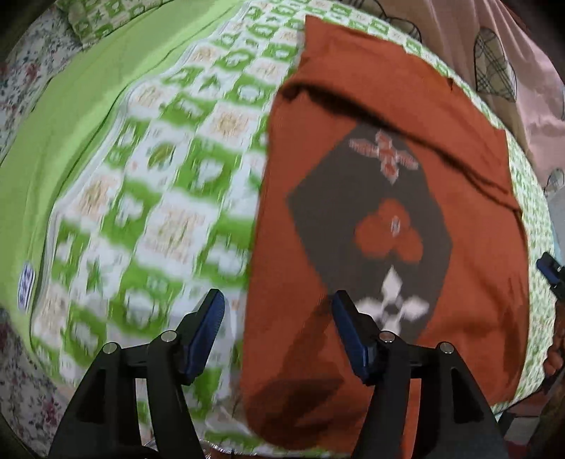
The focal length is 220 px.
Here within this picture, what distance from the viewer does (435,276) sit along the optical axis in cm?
15.5

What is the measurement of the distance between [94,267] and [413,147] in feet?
1.010

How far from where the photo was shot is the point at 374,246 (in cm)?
14.8

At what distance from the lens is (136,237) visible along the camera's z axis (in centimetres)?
12.2

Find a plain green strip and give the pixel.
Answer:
[71,117]

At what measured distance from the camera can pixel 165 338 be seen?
0.070 metres

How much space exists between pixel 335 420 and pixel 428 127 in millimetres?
328

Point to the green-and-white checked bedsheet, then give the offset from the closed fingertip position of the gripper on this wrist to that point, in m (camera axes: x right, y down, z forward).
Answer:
[159,212], offset (-0.079, -0.051, 0.000)

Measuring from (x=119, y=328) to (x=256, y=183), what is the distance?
0.463 feet

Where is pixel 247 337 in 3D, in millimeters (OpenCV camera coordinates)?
(-19, 60, 121)

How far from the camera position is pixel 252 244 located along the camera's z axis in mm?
141

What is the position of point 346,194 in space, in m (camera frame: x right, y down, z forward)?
(0.051, -0.032, 0.155)

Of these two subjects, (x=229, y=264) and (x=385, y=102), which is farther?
(x=385, y=102)

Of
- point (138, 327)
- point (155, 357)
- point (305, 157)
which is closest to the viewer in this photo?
point (155, 357)

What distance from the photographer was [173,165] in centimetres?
13.9

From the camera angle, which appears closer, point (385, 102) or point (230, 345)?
point (230, 345)

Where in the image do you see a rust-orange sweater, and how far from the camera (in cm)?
(406,247), 15.3 cm

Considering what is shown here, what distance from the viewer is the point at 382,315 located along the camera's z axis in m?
0.136

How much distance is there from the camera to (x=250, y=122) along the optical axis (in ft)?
0.544

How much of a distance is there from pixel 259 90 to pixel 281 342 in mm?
215
